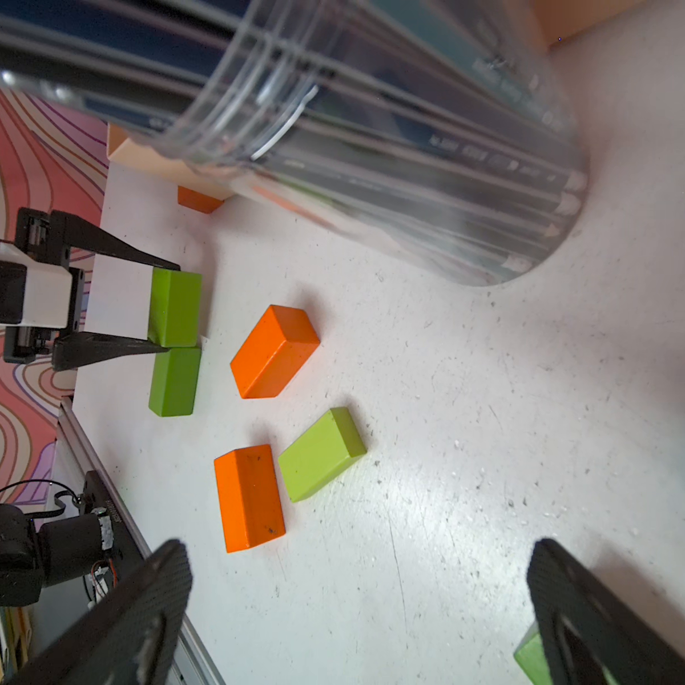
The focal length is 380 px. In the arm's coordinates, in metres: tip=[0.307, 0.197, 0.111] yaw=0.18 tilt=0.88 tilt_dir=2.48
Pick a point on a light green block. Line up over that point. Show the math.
Light green block: at (326, 450)
Going straight down, the gripper lands at: (507, 490)
Gap right in the picture ≈ -0.101 m
Gap up in the picture ≈ 0.009 m
Picture right, in the arm's axes = (cos(yaw), sin(yaw)) = (cos(0.18), sin(0.18)) = (0.984, 0.179)
Picture up, in the arm's axes = (-sin(yaw), cos(yaw)) = (-0.179, 0.984)
Move = gap right · picture right + gap up · picture up = -0.101 · (0.984, 0.179) + 0.009 · (-0.179, 0.984) = (-0.101, -0.009) m
Target = tip + move = (0.307, 0.197) + (-0.101, -0.009) = (0.206, 0.188) m
Distance to move = √((-0.101)² + (-0.009)²) = 0.101 m
Lined up to begin with (within 0.02 m)? 0.101 ≥ 0.02, so no
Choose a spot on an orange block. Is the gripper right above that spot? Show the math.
Orange block: at (281, 343)
Going straight down, the gripper lands at: (507, 490)
Gap right in the picture ≈ -0.126 m
Gap up in the picture ≈ 0.069 m
Picture right, in the arm's axes = (cos(yaw), sin(yaw)) = (cos(0.18), sin(0.18)) = (0.984, 0.179)
Picture up, in the arm's axes = (-sin(yaw), cos(yaw)) = (-0.179, 0.984)
Move = gap right · picture right + gap up · picture up = -0.126 · (0.984, 0.179) + 0.069 · (-0.179, 0.984) = (-0.136, 0.045) m
Target = tip + move = (0.307, 0.197) + (-0.136, 0.045) = (0.171, 0.242) m
Distance to move = √((-0.136)² + 0.045²) = 0.143 m
Lined up (within 0.02 m)? 0.143 ≥ 0.02, so no
